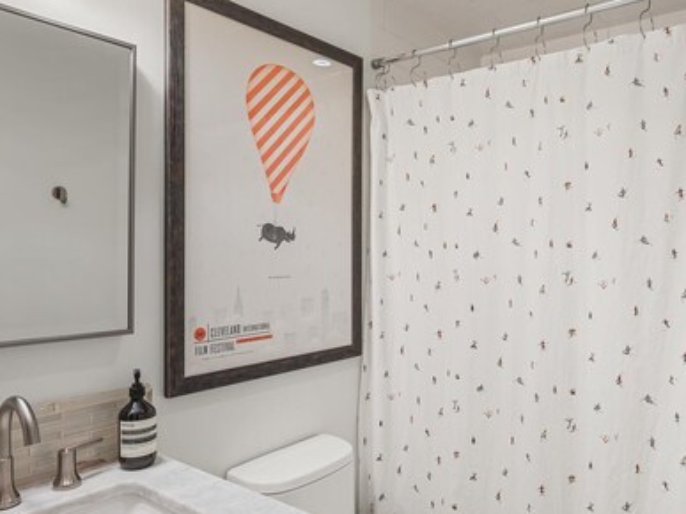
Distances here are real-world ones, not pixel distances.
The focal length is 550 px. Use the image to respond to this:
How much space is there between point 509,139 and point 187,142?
99 cm

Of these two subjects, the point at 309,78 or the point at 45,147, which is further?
the point at 309,78

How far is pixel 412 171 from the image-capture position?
2.03 metres

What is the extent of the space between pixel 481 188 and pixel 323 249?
1.92 ft

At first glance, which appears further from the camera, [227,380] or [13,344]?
[227,380]

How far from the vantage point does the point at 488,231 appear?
1.82 meters

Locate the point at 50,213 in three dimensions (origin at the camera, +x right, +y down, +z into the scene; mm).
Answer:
(-660, -100, 1362)

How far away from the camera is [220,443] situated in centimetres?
168

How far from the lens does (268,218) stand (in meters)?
1.79

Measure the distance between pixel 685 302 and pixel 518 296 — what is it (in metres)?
0.49

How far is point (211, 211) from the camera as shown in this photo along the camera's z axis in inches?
65.2

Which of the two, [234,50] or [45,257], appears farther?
[234,50]

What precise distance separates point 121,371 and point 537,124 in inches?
54.4

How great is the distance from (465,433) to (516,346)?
1.22ft

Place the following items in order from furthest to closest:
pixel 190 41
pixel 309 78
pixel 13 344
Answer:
pixel 309 78
pixel 190 41
pixel 13 344

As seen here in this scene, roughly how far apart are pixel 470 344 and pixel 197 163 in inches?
41.1

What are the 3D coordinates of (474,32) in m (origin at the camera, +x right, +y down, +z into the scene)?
(0.63, -1.07, 2.60)

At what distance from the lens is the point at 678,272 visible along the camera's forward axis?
4.60ft

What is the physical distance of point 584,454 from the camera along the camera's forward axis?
62.2 inches

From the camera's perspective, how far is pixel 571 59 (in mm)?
1608

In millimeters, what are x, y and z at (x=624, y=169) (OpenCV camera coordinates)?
(803, -250, 1493)

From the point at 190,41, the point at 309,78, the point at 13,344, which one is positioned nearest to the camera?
the point at 13,344

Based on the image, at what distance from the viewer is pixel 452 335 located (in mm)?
1908
